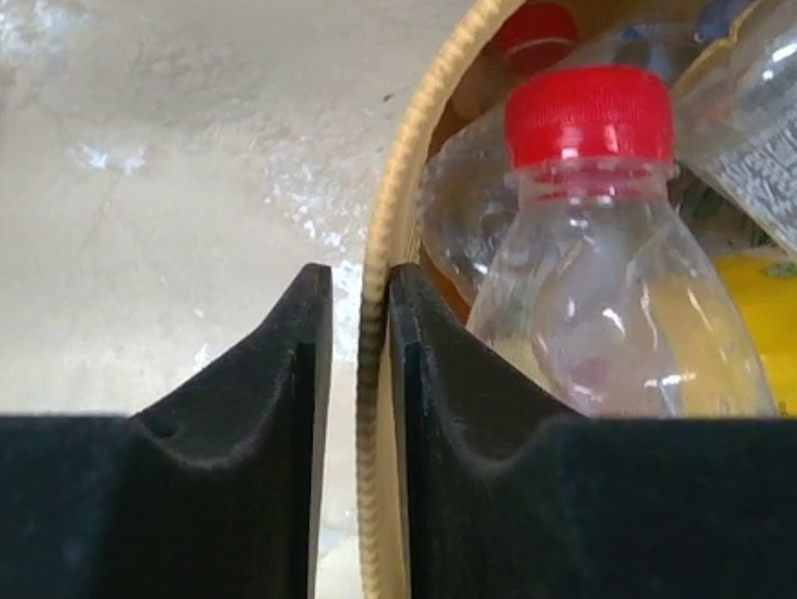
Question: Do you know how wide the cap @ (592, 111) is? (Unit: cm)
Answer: 1.6 cm

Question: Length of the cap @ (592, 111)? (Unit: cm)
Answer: 3.0 cm

